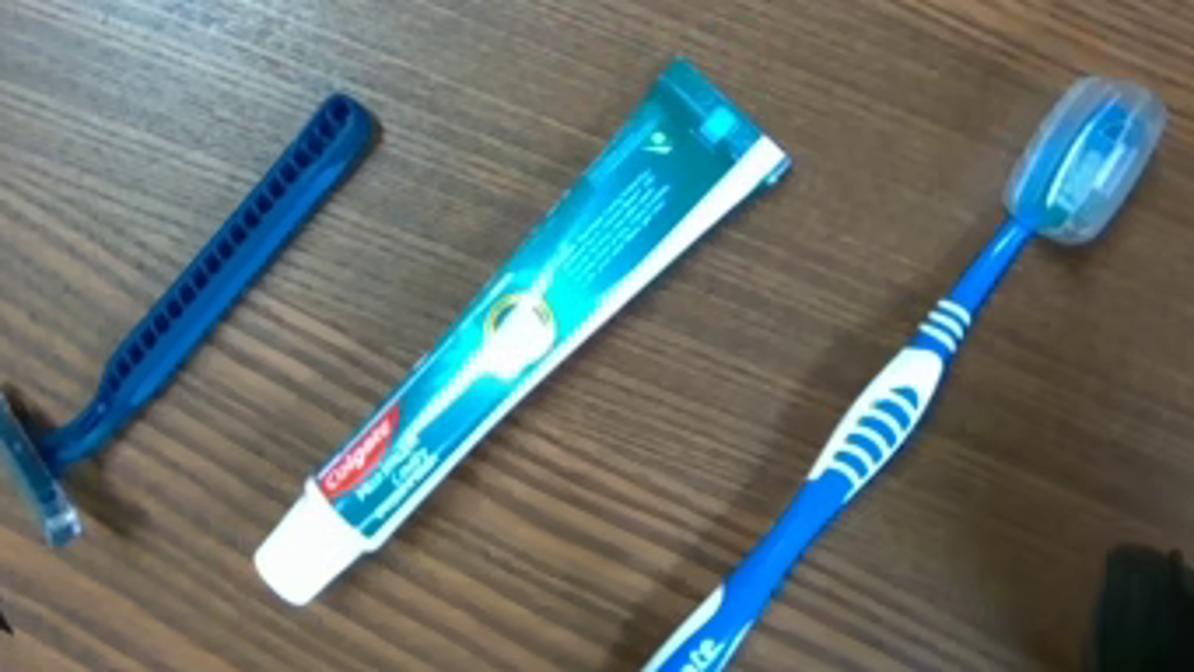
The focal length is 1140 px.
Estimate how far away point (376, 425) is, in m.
0.248
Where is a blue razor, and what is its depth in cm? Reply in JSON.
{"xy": [330, 141], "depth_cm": 25.3}
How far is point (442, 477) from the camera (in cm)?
26.1
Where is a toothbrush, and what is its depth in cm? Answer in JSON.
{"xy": [1094, 141], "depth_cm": 23.8}
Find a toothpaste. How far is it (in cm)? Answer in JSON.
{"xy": [691, 155], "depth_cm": 25.0}
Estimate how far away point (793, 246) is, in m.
0.259
